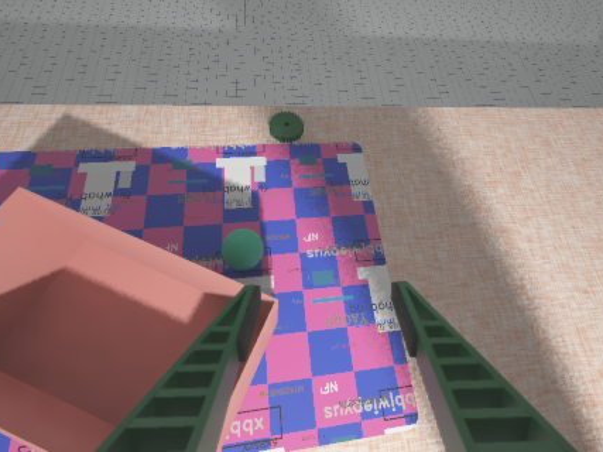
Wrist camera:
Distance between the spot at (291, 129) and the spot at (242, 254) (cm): 19.0
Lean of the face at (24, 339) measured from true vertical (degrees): 90
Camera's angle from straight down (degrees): 23
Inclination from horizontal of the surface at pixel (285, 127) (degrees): 1
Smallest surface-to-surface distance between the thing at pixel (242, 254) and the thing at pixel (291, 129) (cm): 13.9
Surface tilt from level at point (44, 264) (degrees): 90
